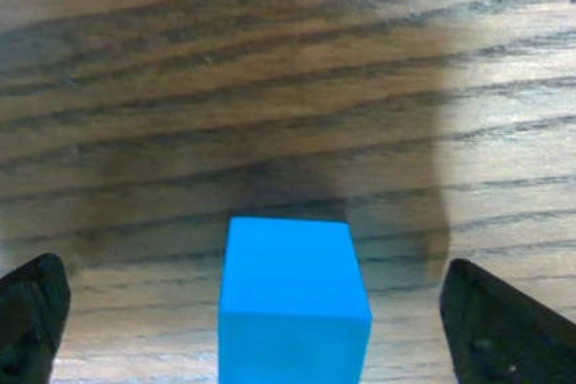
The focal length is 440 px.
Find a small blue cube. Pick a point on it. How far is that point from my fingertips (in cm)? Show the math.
Where the fingertips would meet: at (253, 281), depth ≈ 9.9 cm
Small blue cube: at (295, 314), depth ≈ 7.2 cm
Forward = object depth - fingertip depth = 7.2 - 9.9 = -2.7 cm
Right of the fingertips ≈ 0.7 cm
Down from the fingertips ≈ -0.3 cm
Straight-line distance = sqrt(forward^2 + right^2 + down^2) = sqrt((-2.7)^2 + 0.7^2 + (-0.3)^2) = 2.8 cm
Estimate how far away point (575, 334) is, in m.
0.07
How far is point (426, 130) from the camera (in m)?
0.09
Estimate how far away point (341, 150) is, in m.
0.09
